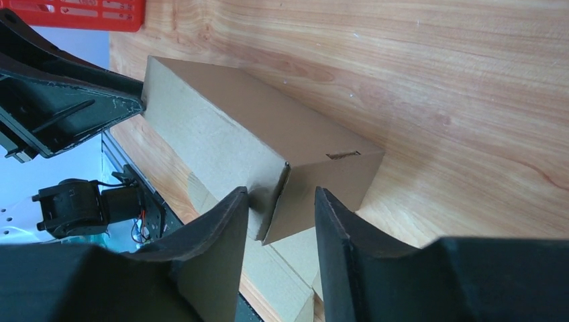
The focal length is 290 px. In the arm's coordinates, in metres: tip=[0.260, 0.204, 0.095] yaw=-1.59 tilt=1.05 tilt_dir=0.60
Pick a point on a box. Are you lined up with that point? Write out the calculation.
Box: pixel (249, 139)
Going straight down, the gripper lands at: (270, 194)
Error right in the picture ~ -0.005 m
Error up in the picture ~ 0.029 m
Picture right, in the arm's axes = (cos(yaw), sin(yaw)) = (cos(-1.59), sin(-1.59)) = (-0.019, -1.000)
Picture up, in the arm's axes = (-sin(yaw), cos(yaw)) = (1.000, -0.019)
Move = error right * picture right + error up * picture up = -0.005 * (-0.019, -1.000) + 0.029 * (1.000, -0.019) = (0.029, 0.004) m
New position = tip + move = (0.260, 0.204) + (0.029, 0.004) = (0.289, 0.208) m
Distance to move = sqrt(0.029**2 + 0.004**2) = 0.029 m
Lined up (within 0.02 m)? 0.029 >= 0.02, so no
